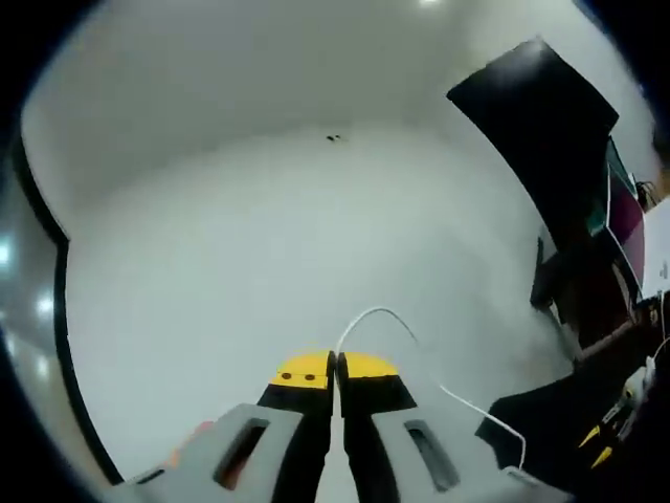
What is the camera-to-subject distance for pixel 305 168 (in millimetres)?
1085

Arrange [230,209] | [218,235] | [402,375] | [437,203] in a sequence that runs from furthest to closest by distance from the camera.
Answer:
[437,203]
[230,209]
[218,235]
[402,375]

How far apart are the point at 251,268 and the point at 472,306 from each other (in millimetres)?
894

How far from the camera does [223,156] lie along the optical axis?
39.45 inches

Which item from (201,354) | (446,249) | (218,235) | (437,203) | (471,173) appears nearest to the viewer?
(201,354)

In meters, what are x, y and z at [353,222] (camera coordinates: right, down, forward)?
(0.057, -0.123, 0.924)

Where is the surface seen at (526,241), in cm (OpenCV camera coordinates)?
(156.1, -8.8, 136.6)

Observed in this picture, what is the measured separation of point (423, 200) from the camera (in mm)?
1174

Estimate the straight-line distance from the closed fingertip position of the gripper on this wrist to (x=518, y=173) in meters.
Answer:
0.380

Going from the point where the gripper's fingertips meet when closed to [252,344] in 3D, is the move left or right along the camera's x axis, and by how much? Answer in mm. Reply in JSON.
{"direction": "left", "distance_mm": 237}

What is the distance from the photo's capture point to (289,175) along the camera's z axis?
3.329ft

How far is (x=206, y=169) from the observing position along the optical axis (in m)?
0.917

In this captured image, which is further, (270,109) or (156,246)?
(270,109)

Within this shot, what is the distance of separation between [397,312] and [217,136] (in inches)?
49.51

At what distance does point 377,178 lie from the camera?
3.879 feet

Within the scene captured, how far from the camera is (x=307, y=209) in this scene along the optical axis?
0.907m

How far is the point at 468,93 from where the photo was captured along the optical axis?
0.785 ft

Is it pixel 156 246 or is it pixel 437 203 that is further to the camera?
pixel 437 203

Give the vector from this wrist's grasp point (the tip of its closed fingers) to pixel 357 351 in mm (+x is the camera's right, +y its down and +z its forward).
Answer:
(56, 244, 486)

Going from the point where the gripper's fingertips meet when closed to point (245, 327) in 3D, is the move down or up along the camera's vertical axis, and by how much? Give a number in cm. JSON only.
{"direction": "down", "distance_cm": 16.3}

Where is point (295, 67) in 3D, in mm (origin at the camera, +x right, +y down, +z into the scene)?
(-240, -1009, 884)

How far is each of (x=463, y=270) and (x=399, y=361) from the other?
0.563 meters

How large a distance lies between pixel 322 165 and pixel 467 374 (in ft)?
3.922

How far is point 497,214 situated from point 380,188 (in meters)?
1.086

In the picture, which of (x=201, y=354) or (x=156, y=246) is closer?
(x=201, y=354)

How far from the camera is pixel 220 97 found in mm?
795

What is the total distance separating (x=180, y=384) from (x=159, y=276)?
360mm
